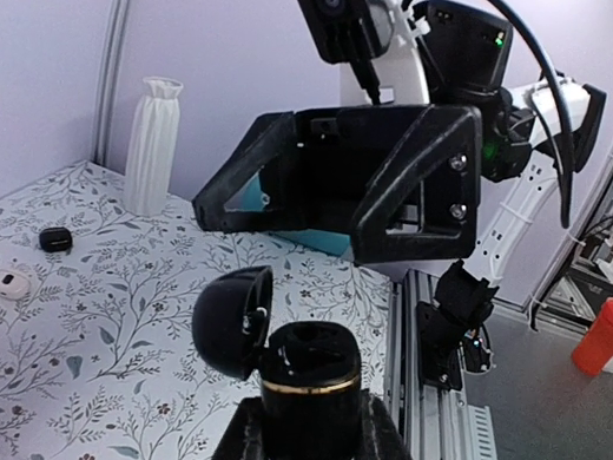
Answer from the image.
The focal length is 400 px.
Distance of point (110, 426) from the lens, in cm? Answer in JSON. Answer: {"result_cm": 34.3}
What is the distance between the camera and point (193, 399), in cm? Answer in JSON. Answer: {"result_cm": 40.9}
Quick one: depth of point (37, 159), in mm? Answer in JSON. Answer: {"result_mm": 648}
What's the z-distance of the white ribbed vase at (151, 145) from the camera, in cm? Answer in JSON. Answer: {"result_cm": 62.3}
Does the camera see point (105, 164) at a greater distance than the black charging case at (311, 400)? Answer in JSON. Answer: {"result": true}
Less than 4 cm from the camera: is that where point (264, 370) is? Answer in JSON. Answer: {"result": false}
